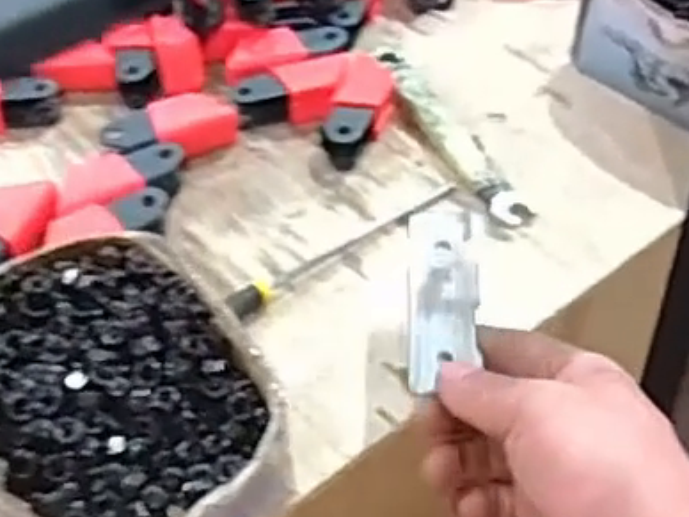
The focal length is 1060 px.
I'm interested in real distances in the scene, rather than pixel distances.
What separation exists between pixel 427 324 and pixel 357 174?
17.9cm

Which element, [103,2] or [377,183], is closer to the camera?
[103,2]

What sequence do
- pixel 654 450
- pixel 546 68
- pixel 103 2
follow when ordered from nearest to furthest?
pixel 103 2
pixel 654 450
pixel 546 68

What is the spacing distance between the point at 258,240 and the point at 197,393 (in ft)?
0.579

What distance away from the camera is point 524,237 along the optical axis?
2.105ft

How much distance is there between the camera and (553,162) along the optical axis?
683 millimetres

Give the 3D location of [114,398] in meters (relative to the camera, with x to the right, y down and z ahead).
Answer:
(-0.100, 0.061, 0.453)

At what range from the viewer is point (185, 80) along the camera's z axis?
28.31 inches

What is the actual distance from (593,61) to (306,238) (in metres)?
0.244

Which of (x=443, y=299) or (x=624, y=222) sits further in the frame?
(x=624, y=222)

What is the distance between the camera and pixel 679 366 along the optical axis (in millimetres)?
709

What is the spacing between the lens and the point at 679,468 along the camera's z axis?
0.406m

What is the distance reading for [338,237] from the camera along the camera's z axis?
0.629 m

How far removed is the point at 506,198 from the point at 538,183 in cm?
3.3

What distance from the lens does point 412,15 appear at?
78.2cm

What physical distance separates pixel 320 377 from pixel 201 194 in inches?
6.18

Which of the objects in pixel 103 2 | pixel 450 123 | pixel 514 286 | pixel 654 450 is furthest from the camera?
pixel 450 123

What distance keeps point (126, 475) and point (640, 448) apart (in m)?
0.206

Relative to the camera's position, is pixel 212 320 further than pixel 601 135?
No

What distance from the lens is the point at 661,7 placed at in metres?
0.660

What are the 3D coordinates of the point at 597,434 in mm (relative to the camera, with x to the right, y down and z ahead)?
(96, 67, 409)

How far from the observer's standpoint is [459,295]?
0.529 meters

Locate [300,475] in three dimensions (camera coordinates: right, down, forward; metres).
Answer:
(-0.022, 0.108, 0.525)
